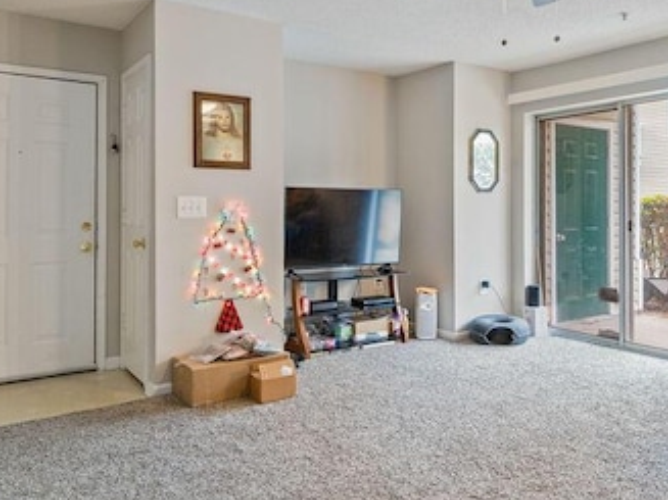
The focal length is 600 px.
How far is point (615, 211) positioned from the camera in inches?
203

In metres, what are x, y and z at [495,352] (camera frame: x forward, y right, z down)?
(4.78, 1.30, 0.81)

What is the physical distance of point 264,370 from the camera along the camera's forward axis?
3.70 meters

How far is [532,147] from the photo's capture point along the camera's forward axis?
5.44m

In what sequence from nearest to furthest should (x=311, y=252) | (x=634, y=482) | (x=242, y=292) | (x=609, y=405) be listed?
(x=634, y=482) → (x=609, y=405) → (x=242, y=292) → (x=311, y=252)

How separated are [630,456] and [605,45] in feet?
10.6

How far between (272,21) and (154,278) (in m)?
1.87

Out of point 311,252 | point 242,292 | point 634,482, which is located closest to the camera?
point 634,482

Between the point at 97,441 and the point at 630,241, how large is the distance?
4031 mm

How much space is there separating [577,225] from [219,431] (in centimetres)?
375

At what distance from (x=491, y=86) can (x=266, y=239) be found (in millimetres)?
2685

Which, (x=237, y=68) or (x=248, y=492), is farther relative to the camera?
(x=237, y=68)

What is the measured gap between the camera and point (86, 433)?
327cm

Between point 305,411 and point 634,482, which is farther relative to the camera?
point 305,411

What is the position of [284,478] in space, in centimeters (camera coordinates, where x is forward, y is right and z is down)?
(265, -19, 96)

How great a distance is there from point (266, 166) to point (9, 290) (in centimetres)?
184

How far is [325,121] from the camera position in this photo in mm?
5427

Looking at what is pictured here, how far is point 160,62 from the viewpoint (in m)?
3.75

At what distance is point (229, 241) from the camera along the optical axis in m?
4.06

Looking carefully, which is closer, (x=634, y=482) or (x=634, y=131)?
(x=634, y=482)

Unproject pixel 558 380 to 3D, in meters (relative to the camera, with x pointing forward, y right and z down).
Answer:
(3.95, 1.50, 0.86)

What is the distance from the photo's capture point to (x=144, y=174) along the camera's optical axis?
3.94 meters

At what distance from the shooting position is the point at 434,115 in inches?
212
